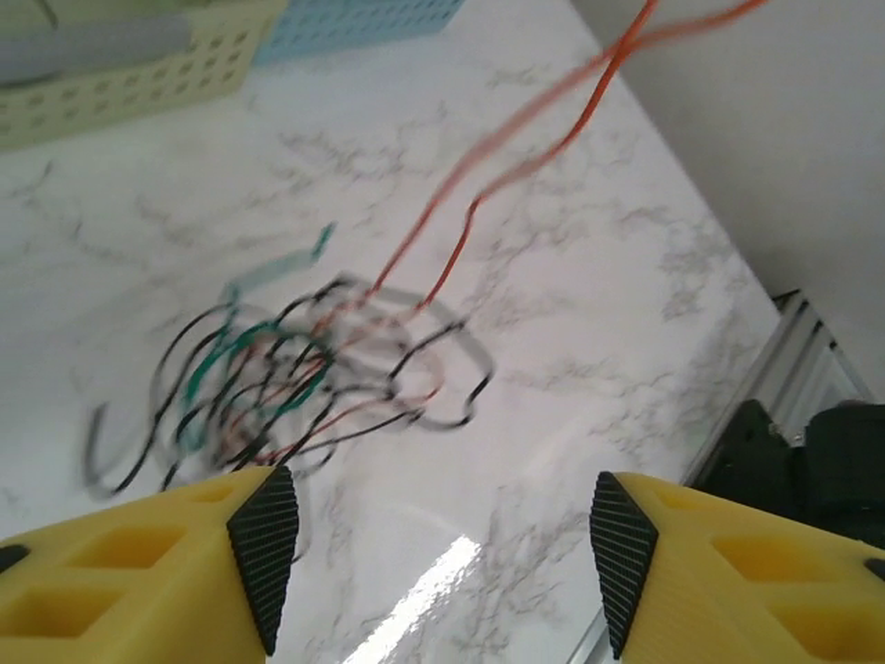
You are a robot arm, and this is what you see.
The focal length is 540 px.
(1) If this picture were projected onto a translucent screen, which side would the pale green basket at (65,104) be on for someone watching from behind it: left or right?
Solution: Right.
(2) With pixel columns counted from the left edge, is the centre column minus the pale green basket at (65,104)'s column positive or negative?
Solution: Positive.
